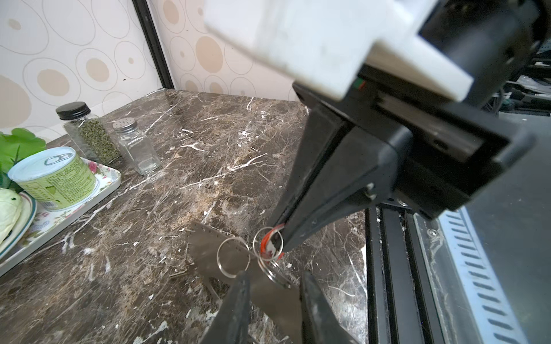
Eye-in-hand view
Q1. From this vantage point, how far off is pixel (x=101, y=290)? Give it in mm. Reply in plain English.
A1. Pixel (x=101, y=290) lies at roughly 216 millimetres from the camera.

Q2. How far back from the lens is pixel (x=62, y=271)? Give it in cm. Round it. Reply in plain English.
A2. In this image, the depth of pixel (x=62, y=271) is roughly 23 centimetres.

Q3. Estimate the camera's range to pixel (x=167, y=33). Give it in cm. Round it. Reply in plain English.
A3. The distance between the lens and pixel (x=167, y=33) is 67 centimetres.

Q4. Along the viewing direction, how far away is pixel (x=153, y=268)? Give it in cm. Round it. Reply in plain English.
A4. In camera coordinates, pixel (x=153, y=268) has a depth of 23 centimetres.

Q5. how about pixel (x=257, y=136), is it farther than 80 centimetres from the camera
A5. no

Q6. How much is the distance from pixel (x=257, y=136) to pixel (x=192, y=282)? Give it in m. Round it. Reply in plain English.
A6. Going straight from pixel (x=257, y=136) to pixel (x=192, y=282) covers 0.30 metres.

